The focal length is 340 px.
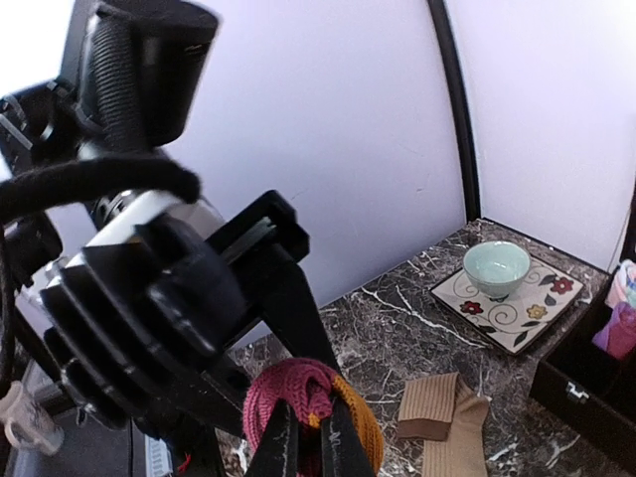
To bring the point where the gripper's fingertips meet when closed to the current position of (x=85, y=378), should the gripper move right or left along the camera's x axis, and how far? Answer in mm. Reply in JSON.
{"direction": "left", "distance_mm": 37}

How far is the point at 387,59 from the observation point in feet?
1.949

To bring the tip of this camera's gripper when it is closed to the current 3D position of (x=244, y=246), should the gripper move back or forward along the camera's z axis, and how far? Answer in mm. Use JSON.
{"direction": "forward", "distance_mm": 34}

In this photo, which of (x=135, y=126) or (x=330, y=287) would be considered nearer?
(x=135, y=126)

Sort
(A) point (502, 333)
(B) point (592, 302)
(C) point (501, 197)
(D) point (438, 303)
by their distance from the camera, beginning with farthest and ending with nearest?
(C) point (501, 197)
(D) point (438, 303)
(A) point (502, 333)
(B) point (592, 302)

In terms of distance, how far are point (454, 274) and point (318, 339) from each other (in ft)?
1.755

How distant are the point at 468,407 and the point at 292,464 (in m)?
0.409

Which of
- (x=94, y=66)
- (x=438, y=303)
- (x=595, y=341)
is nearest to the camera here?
(x=94, y=66)

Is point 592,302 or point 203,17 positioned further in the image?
point 592,302

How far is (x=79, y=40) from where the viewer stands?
0.365 feet

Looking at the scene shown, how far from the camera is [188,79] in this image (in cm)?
12.4

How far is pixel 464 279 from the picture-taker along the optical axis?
0.570 m

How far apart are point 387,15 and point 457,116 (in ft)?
0.898

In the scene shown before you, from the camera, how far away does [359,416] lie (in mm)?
83

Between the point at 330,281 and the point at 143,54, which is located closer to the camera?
the point at 143,54

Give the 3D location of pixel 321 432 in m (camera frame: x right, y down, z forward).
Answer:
(0.003, 0.048, 0.075)

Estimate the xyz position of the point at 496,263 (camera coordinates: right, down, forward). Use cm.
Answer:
(32.7, 4.3, 53.0)

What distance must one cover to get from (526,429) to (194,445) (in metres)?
0.459

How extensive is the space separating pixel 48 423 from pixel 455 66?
1.110m

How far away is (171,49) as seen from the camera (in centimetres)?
10.6

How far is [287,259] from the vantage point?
0.410ft

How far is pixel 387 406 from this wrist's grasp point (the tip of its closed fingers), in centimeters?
38.9

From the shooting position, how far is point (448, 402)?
38.2cm

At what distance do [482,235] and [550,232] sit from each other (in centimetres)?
15.7

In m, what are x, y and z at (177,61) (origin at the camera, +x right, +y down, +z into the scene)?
(-0.050, -0.068, 0.112)

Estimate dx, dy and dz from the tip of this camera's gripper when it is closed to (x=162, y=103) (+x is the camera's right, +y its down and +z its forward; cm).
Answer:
(-6.0, -10.7, 3.0)

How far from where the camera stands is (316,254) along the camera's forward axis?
0.666 m
